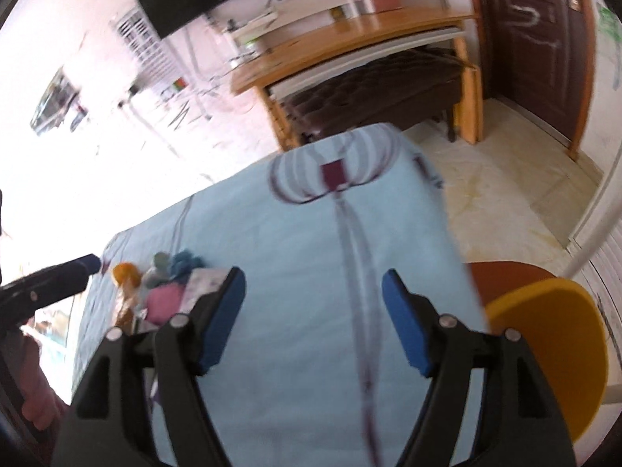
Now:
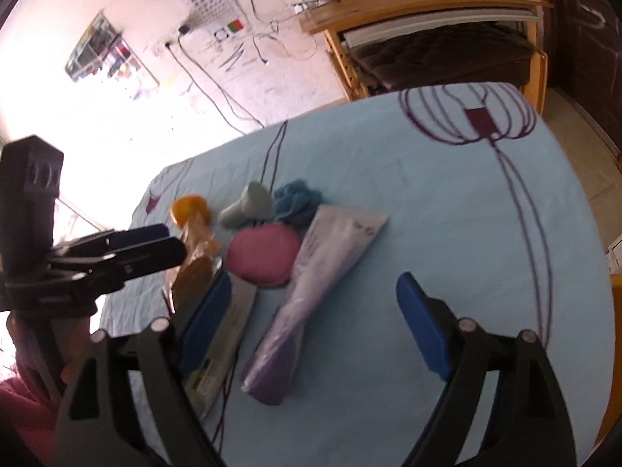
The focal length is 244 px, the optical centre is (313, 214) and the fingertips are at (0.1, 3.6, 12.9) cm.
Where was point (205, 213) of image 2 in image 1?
[135, 276]
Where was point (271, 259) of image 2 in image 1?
[168, 309]
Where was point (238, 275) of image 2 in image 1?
[150, 321]
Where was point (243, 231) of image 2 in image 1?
[155, 289]
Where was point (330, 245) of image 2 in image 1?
[195, 299]
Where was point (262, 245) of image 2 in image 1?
[164, 299]
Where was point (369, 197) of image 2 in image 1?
[232, 258]
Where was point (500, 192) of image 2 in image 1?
[332, 241]
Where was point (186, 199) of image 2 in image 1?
[121, 265]
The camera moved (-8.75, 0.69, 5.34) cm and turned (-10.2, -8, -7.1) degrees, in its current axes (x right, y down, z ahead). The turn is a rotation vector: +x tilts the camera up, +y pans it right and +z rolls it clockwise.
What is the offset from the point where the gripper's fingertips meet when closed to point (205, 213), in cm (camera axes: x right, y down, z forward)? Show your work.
In image 1: (135, 276)
Lens distortion: too large to triangulate
Depth ≈ 22.9 cm
Right of the camera ≈ -10.9 cm
Down from the camera ≈ -0.1 cm
Offset = (right, down, depth) − fingertips = (-10.9, -0.1, 22.9) − (0.1, 3.6, 12.9) = (-11.0, -3.7, 10.0) cm
Between the fingers? no
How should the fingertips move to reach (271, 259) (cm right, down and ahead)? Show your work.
In image 1: (168, 309)
Lens distortion: too large to triangulate
Depth ≈ 16.6 cm
Right of the camera = (x − centre x) × depth / focal length = (271 − 313) × 16.6 / 244 = -2.9 cm
Down from the camera = (y − centre y) × depth / focal length = (259 − 214) × 16.6 / 244 = 3.1 cm
Offset = (right, down, depth) − fingertips = (-2.9, 3.1, 16.6) − (0.1, 3.6, 12.9) = (-3.0, -0.5, 3.7) cm
Between the fingers? no
